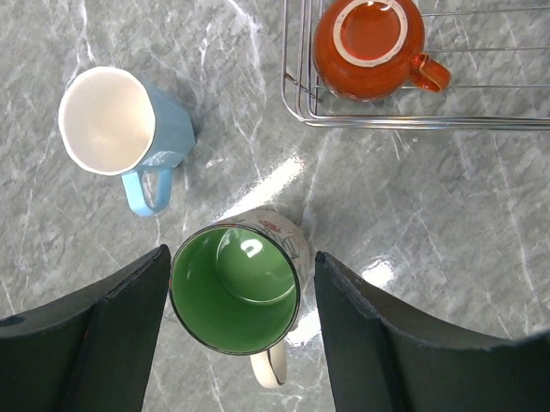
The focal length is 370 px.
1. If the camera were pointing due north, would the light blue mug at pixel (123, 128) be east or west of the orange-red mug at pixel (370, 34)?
west
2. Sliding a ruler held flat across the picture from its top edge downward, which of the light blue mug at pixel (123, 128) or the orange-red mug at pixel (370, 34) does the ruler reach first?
the orange-red mug
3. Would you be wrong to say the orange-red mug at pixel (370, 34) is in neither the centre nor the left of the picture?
no
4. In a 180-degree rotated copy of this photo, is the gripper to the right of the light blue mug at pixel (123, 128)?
no
